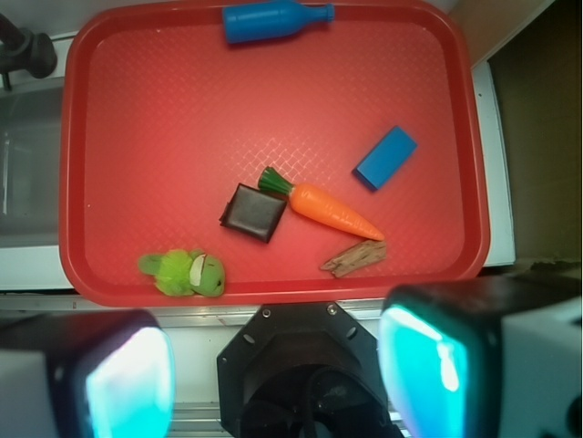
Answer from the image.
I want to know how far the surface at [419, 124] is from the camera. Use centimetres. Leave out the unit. 29.7
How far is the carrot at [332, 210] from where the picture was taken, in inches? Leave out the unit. 10.7
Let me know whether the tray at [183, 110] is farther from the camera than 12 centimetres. Yes.
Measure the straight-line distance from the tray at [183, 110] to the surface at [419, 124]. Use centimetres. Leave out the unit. 23.6
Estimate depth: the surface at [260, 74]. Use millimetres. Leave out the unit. 296
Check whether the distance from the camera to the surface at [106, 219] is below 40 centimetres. Yes.
